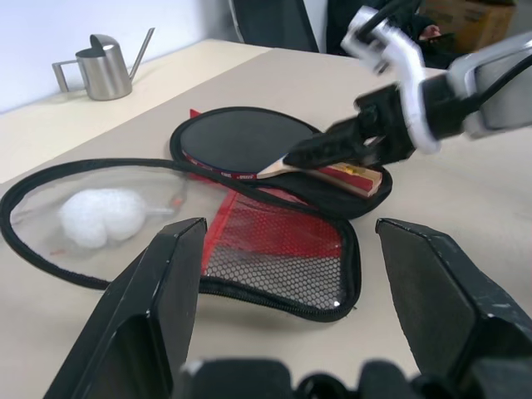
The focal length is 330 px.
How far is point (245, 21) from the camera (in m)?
0.927
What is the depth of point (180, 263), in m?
0.075
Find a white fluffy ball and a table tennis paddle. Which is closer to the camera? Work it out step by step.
White fluffy ball: at (95, 216), depth ≈ 26.8 cm
Table tennis paddle: at (241, 143), depth ≈ 40.6 cm
Comparison: 26.8 < 40.6
Closer to the camera: white fluffy ball
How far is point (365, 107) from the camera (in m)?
0.266
